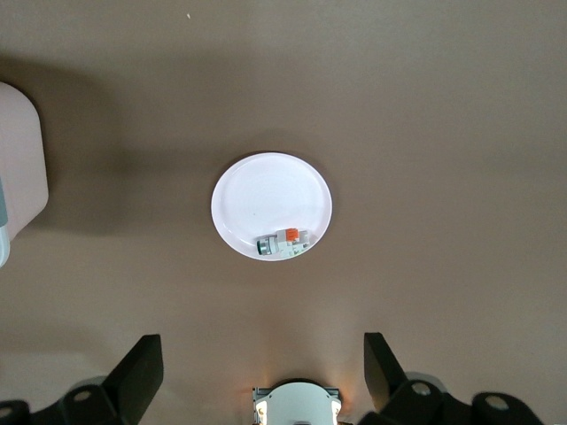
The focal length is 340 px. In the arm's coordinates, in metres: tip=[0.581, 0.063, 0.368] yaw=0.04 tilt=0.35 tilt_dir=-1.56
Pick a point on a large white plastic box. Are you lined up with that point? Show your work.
Large white plastic box: pixel (17, 172)
Where the gripper would land: (277, 140)
Offset right in the image ≈ -0.325 m
Offset up in the image ≈ -0.012 m
Image right, in the arm's axes = (cos(yaw), sin(yaw)) = (cos(0.04), sin(0.04)) = (0.999, 0.040)
Image up, in the arm's axes = (-sin(yaw), cos(yaw)) = (-0.040, 0.999)
Move = offset right × image right + offset up × image up = -0.325 × (0.999, 0.040) + (-0.012) × (-0.040, 0.999) = (-0.324, -0.025) m
Goal = tip + move = (0.581, 0.063) + (-0.324, -0.025) = (0.257, 0.038) m
Distance to move = √((-0.324)² + (-0.025)²) = 0.325 m
Lined up (within 0.02 m)? 0.325 ≥ 0.02, so no
